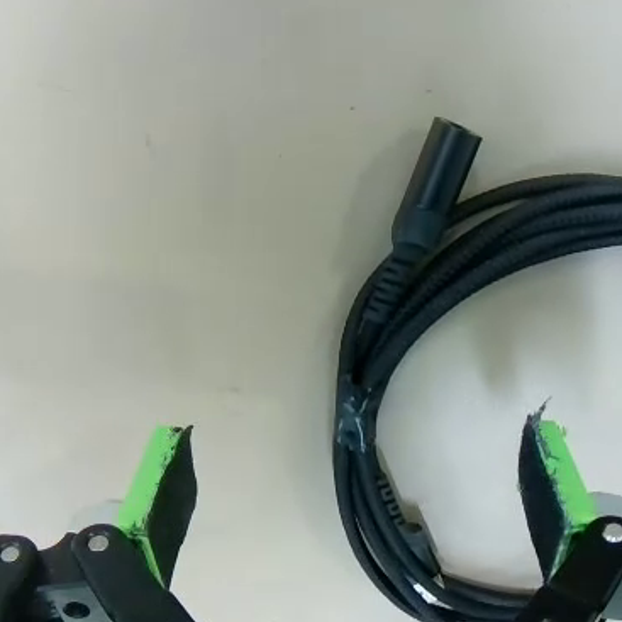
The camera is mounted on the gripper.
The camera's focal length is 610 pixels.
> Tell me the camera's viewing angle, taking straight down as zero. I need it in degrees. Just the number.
21
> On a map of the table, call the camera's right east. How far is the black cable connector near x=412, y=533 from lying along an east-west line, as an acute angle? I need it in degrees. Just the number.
62
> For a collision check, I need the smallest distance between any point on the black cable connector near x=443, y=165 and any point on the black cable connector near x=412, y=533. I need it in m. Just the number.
0.071
